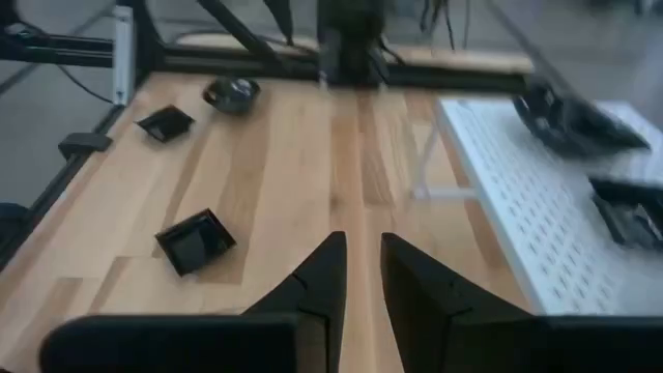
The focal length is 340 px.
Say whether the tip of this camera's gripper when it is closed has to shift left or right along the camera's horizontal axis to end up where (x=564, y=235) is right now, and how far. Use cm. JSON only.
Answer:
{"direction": "right", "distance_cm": 15.5}

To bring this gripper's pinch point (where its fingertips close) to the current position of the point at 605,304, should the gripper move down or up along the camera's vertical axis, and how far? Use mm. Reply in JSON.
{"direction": "down", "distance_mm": 52}

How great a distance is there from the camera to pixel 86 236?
0.360m

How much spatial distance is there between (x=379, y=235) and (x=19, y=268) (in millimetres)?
370

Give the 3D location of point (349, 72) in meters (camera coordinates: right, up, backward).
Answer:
(0.032, 0.209, -0.604)

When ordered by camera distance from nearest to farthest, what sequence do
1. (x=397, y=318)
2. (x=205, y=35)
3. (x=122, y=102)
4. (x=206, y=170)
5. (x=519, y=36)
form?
(x=397, y=318)
(x=206, y=170)
(x=122, y=102)
(x=205, y=35)
(x=519, y=36)

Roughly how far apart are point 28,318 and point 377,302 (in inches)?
12.58

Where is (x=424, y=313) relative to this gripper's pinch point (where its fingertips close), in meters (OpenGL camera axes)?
(0.008, -0.007, 0.040)

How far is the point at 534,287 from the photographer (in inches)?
8.21

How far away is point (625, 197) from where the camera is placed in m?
0.259

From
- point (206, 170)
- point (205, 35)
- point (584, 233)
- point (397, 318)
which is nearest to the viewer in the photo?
point (397, 318)

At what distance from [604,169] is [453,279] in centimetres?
31.0

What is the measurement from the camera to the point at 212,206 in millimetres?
404

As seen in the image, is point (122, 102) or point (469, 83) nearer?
point (122, 102)

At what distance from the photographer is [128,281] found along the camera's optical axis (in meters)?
0.331

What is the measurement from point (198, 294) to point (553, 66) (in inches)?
130.39

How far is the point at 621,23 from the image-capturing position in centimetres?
353.1

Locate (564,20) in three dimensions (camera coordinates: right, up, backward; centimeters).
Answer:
(245.7, 178.4, -353.7)

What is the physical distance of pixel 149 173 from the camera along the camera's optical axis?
0.431 m

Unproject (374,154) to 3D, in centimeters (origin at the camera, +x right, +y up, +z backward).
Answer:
(6.2, 4.9, -49.3)

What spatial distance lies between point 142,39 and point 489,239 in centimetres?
61.6

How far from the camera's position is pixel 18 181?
403 millimetres

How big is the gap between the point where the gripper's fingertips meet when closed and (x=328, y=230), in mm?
286

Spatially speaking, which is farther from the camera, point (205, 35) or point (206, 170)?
point (205, 35)

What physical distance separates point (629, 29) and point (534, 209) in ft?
15.056

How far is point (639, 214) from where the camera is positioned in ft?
0.825

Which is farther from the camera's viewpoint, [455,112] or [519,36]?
[519,36]
